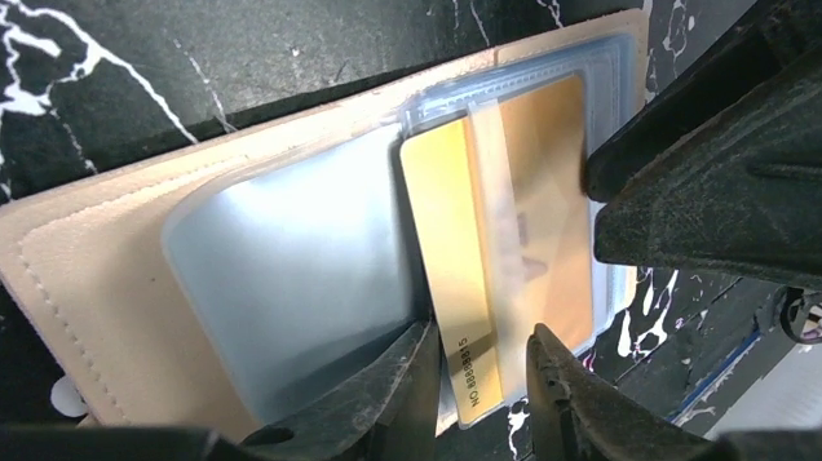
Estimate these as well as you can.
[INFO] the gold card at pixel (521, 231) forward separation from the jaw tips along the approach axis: 2.2 cm
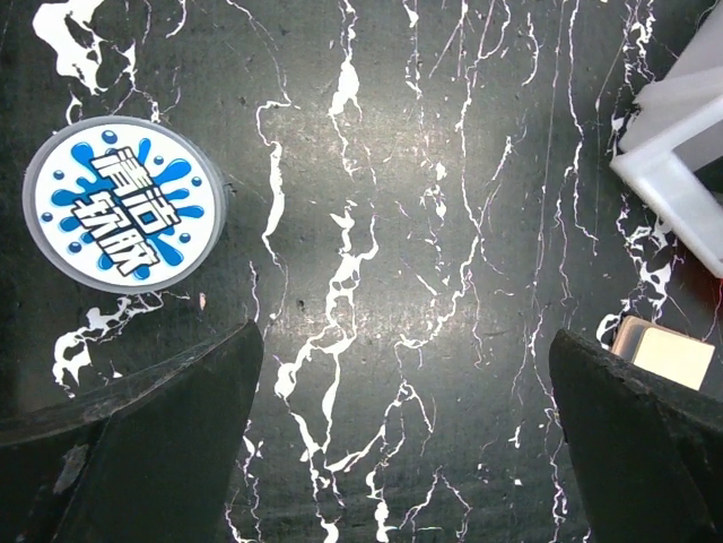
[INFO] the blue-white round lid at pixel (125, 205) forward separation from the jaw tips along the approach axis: 4.9 cm
